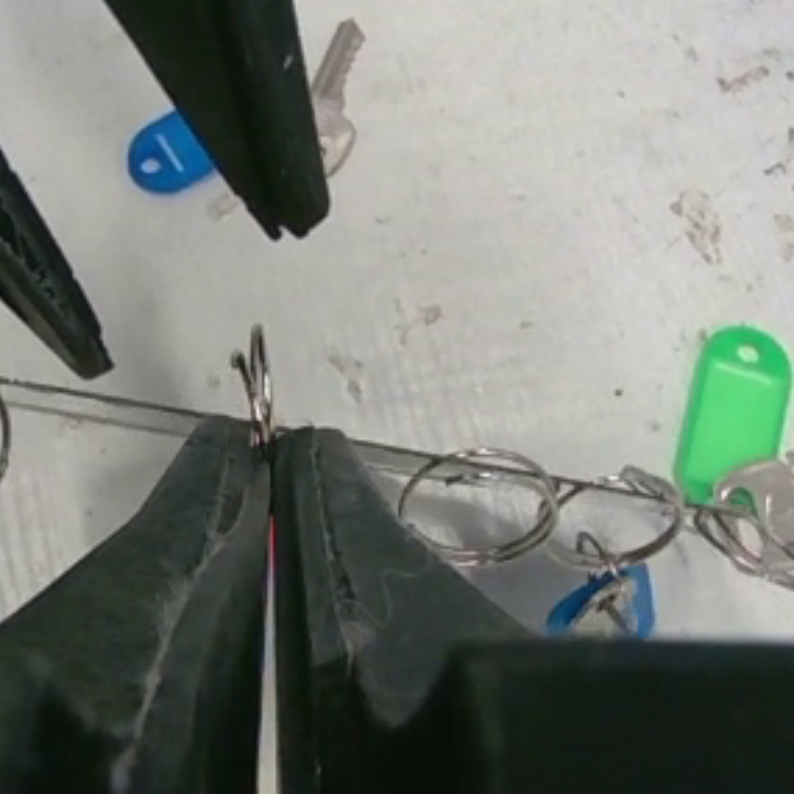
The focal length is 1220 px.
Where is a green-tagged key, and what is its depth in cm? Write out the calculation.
Pixel: (734, 422)
Opposite edges: (689, 406), (784, 428)
Apparent span = sqrt((784 - 689)^2 + (428 - 406)^2) = 98 px
Real span: about 2.2 cm
Distance = focal length * real span / apparent span = 1220 * 2.2 / 98 = 27.4 cm
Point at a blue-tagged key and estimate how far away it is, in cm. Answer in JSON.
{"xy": [168, 162], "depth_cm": 32.8}
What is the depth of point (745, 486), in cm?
27.9
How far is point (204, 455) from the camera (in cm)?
12.8
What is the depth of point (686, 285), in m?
0.305
